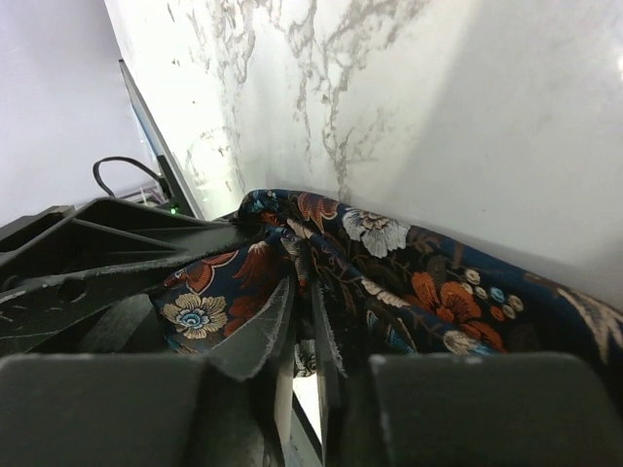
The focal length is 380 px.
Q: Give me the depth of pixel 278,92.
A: 5.1 in.
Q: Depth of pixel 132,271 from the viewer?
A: 5.5 in.
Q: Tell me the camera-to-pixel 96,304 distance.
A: 5.2 in.
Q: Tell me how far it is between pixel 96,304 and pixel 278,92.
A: 3.8 in.
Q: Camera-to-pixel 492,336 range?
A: 2.9 in.
